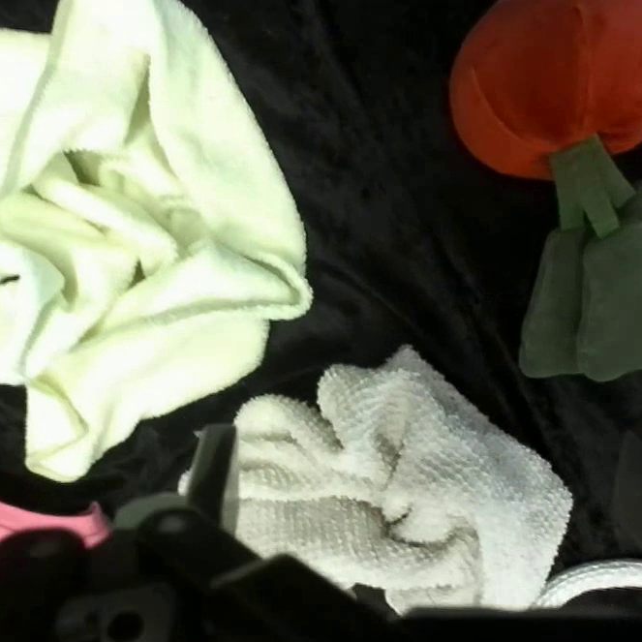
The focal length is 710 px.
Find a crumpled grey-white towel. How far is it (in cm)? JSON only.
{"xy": [391, 484], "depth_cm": 31.0}
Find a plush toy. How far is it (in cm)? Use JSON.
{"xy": [569, 81], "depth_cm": 25.2}
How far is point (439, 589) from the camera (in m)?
0.323
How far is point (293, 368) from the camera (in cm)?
36.9
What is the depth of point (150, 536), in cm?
11.1
